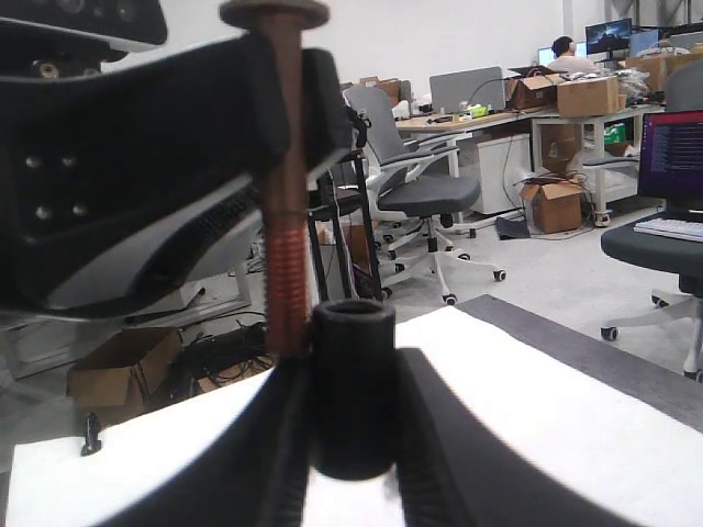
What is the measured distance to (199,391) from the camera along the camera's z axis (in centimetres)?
181.0

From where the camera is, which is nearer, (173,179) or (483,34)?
(173,179)

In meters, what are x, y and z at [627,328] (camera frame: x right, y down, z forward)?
(1.037, 0.340, 2.037)

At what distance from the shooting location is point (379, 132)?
8.270 feet

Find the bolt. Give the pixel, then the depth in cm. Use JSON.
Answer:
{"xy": [287, 231], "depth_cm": 10.3}

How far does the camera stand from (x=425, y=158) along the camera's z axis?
8.670 feet

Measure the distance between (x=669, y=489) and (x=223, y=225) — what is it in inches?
18.22

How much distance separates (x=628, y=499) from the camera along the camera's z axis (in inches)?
17.02

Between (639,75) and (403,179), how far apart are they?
5.277 ft

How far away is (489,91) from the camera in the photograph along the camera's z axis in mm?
3521

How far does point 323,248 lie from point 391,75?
257.2 cm

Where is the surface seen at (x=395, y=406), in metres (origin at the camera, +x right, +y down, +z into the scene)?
(0.009, 0.033, 0.107)

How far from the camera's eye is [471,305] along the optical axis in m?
0.83

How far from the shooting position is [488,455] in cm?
7.6

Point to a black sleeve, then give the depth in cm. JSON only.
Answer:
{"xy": [352, 384], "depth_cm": 10.5}

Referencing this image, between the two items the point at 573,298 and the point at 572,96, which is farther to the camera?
the point at 572,96

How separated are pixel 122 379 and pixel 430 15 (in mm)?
3851

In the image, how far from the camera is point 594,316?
7.095ft

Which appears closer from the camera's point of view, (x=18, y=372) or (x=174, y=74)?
(x=174, y=74)
